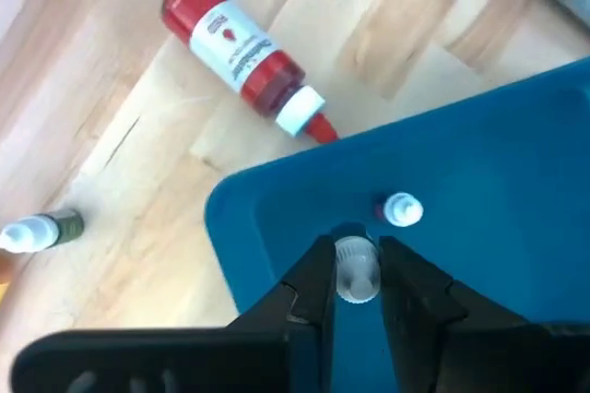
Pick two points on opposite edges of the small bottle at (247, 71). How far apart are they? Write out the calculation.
Physical span ≈ 3.2 cm
Edges: (233, 88), (274, 43)
Span in pixels = √((274 - 233)² + (88 - 43)²) = 61 px
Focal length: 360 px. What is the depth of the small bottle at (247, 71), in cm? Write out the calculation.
Depth = focal length × physical span / span in pixels = 360 × 3.2 / 61 = 18.9 cm
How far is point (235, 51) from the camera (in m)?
0.180
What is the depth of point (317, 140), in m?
0.200
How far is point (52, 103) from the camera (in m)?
0.204
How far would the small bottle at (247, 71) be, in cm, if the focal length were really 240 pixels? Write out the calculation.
Depth = focal length × physical span / span in pixels = 240 × 3.2 / 61 = 12.6 cm
